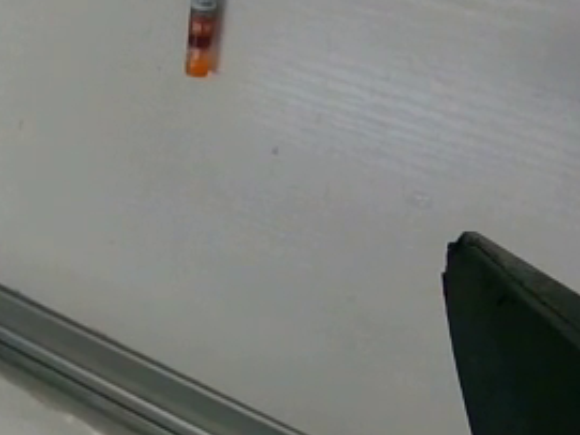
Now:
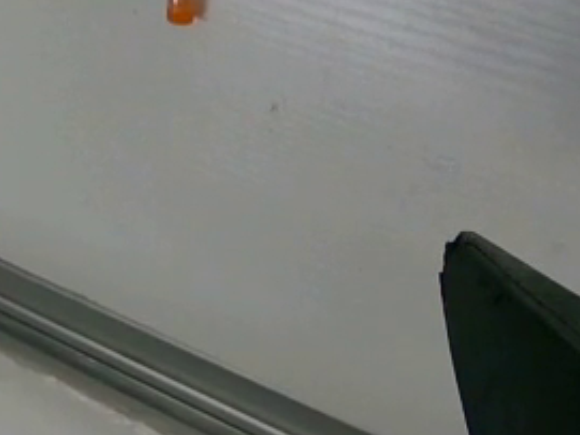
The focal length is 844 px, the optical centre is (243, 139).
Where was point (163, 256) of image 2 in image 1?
[177, 293]
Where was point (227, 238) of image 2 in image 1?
[234, 274]
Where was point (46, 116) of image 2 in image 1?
[78, 163]
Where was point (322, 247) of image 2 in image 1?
[316, 280]
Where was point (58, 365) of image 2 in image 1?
[78, 405]
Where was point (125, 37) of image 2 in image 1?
[150, 91]
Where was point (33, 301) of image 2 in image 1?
[58, 341]
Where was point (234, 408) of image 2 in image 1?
out of view
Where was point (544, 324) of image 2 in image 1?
on the gripper
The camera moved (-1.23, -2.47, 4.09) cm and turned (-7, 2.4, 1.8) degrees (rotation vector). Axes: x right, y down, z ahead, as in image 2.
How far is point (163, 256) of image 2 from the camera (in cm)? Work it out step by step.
In image 1: (177, 293)
Lens distortion: small
With the camera's turn undone = (177, 293) rotated by (7, -2.4, -1.8) degrees = (146, 191)
Disparity in y = 191 - 256 = -65 px
Pixels from centre = 191 - 139 = 52 px
Depth = (focal length * move down - pixels from centre * move ahead) / disparity = (844 * (-2.47) - 52 * 4.09) / (-65) = (-2084.68 - 212.68) / (-65) = -2297.36 / (-65) = 35.3 cm
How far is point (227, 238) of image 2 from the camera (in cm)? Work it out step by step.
In image 1: (234, 274)
Lens distortion: small
With the camera's turn undone = (234, 274) rotated by (7, -2.4, -1.8) degrees = (201, 171)
Disparity in y = 171 - 238 = -67 px
Pixels from centre = 171 - 139 = 32 px
Depth = (focal length * move down - pixels from centre * move ahead) / disparity = (844 * (-2.47) - 32 * 4.09) / (-67) = (-2084.68 - 130.88) / (-67) = -2215.56 / (-67) = 33.1 cm
